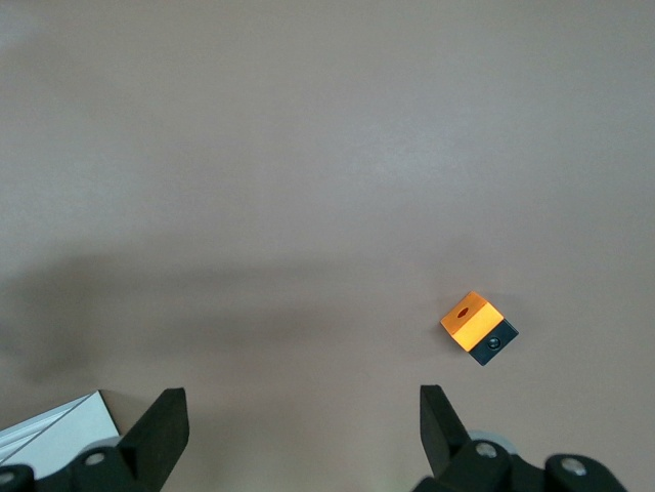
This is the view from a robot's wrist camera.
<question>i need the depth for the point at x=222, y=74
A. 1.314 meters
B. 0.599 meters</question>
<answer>B</answer>
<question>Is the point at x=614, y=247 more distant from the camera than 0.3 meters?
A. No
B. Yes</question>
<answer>B</answer>
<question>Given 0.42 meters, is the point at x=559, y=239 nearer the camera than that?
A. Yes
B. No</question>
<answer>B</answer>
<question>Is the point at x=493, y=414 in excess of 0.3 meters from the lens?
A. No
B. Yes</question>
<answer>B</answer>
